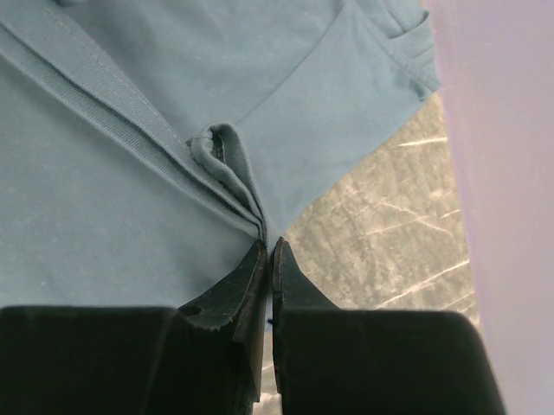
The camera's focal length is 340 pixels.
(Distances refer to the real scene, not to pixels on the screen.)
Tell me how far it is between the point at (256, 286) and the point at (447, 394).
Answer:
7.1 centimetres
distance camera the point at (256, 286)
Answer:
9.6 centimetres
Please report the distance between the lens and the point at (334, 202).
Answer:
27.5 centimetres
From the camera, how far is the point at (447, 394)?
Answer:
2.9 centimetres
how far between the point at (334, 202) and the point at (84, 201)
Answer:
17.6 centimetres
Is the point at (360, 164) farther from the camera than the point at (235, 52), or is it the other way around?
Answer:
the point at (360, 164)
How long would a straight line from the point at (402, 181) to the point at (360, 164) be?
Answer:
5.5 centimetres
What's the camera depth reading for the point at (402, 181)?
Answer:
30.9 centimetres
